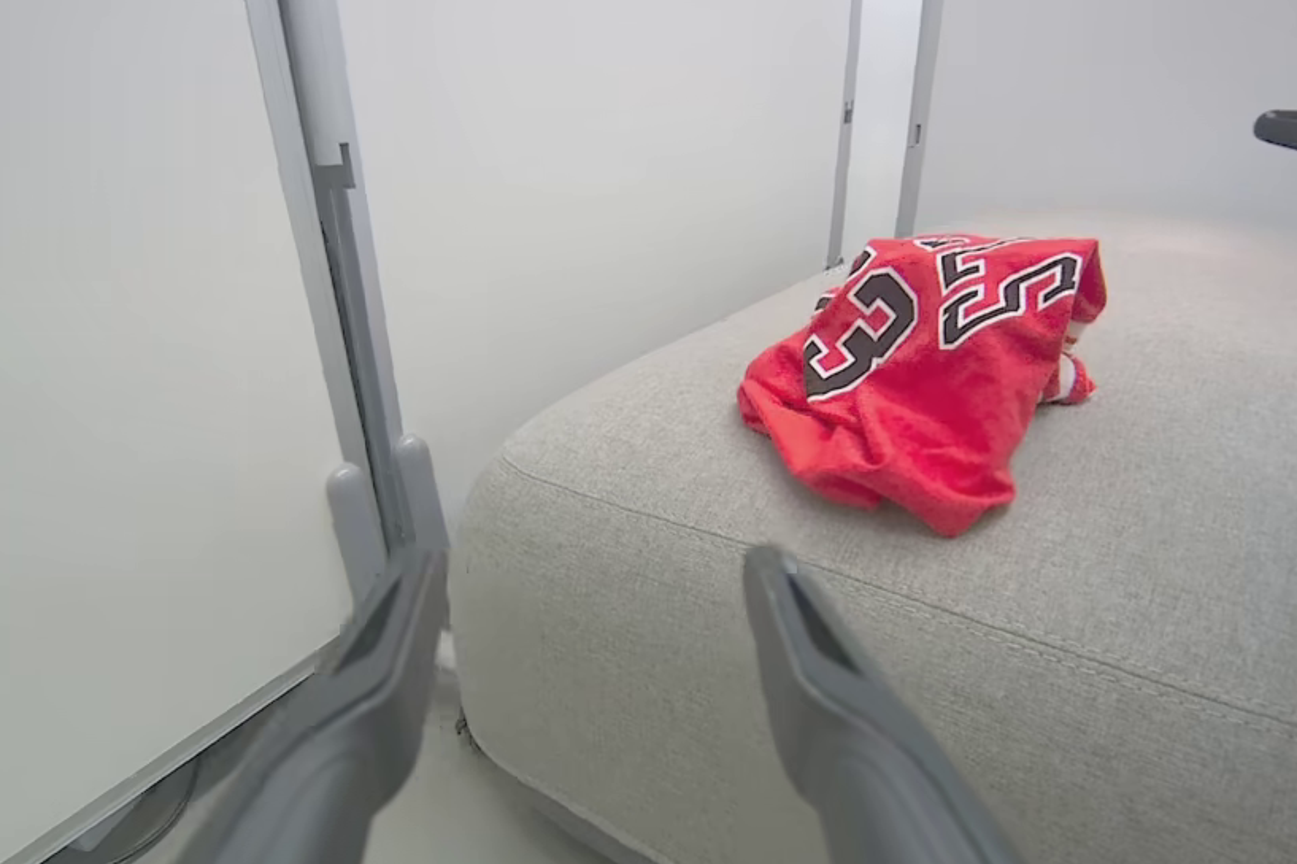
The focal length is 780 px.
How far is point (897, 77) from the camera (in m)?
1.187
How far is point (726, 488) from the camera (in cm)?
40.1
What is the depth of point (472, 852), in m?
0.623
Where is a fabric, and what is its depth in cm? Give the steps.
Position in the image: (897, 389)
Edge pixels: (819, 494), (1069, 240)
Size in pixels = sqrt((1069 - 819)^2 + (494 - 240)^2) = 356 px
Actual size ≈ 15.8 cm
Distance from the camera = focal length * actual size / size in pixels = 780 * 15.8 / 356 = 34.6 cm
